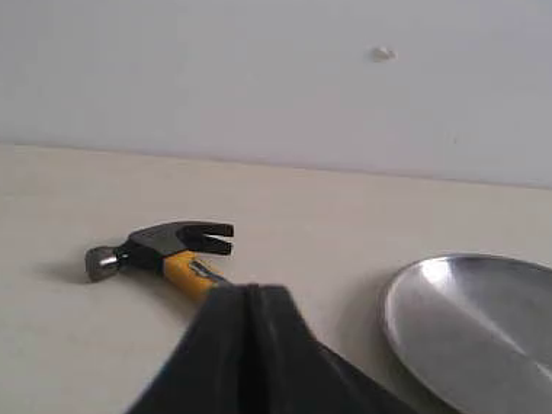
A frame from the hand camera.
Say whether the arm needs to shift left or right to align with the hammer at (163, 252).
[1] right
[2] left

[2]

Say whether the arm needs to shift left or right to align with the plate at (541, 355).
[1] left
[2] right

[2]

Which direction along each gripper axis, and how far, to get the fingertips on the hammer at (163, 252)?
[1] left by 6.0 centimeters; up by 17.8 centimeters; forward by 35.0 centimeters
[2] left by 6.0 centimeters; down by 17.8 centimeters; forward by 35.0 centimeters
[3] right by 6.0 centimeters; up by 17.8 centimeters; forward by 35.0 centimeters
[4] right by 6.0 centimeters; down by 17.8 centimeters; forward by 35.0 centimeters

[2]

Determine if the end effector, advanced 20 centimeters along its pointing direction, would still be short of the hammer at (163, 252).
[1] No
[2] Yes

[2]

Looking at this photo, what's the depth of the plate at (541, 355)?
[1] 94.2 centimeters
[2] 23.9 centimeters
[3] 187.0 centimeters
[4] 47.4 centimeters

[4]

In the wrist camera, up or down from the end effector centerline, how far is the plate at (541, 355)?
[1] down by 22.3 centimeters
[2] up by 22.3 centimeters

[1]

